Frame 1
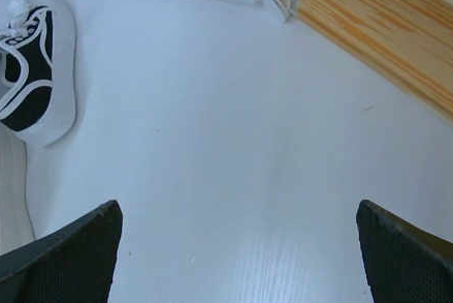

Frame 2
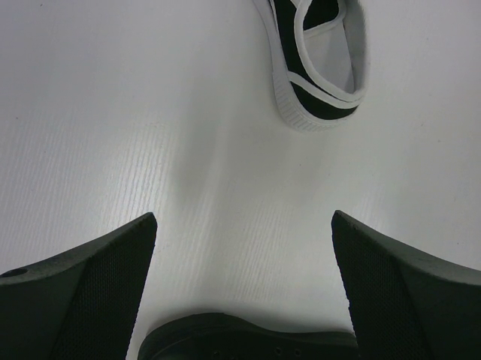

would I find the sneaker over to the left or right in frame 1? left
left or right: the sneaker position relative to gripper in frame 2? right
